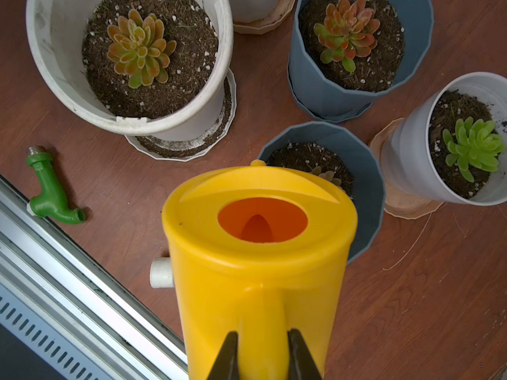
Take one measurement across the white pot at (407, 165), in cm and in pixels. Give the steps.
Actual span ≈ 12.4 cm
Edges: (427, 100), (504, 201)
Span in pixels = √((504 − 427)² + (201 − 100)²) = 127 px
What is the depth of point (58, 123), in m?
0.338
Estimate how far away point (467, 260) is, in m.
0.393
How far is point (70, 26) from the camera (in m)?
0.236
